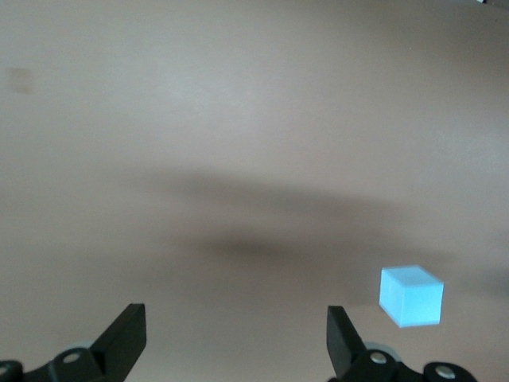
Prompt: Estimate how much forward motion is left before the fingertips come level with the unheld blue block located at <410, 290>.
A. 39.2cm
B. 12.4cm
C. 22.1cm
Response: C. 22.1cm

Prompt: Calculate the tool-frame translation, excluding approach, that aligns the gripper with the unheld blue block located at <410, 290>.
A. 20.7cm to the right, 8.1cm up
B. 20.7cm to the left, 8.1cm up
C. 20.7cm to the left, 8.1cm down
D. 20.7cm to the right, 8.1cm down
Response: D. 20.7cm to the right, 8.1cm down

